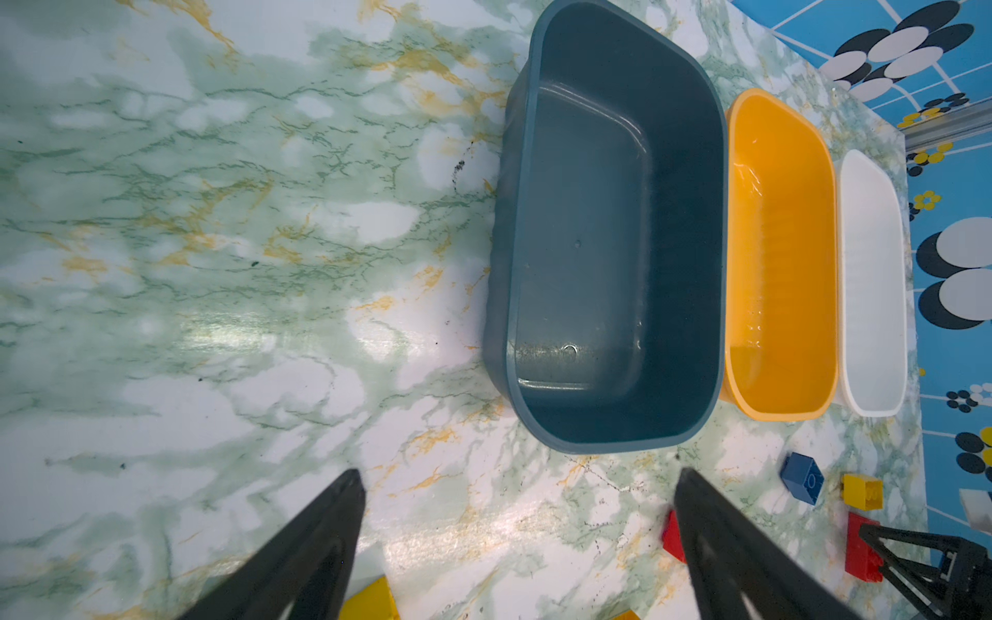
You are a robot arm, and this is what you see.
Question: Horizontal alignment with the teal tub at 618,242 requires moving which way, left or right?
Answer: Right.

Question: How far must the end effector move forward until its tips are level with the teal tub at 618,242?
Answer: Roughly 205 mm.

